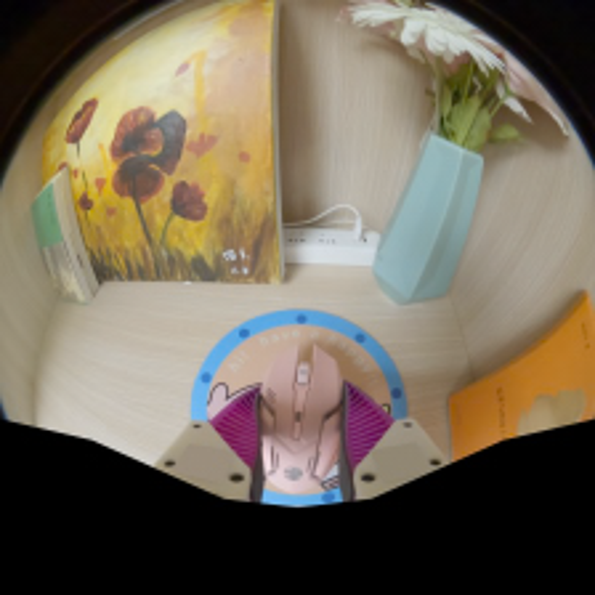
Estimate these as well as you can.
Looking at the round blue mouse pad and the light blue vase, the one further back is the round blue mouse pad.
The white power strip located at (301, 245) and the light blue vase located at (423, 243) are 15.6 centimeters apart.
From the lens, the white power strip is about 29.6 centimeters away.
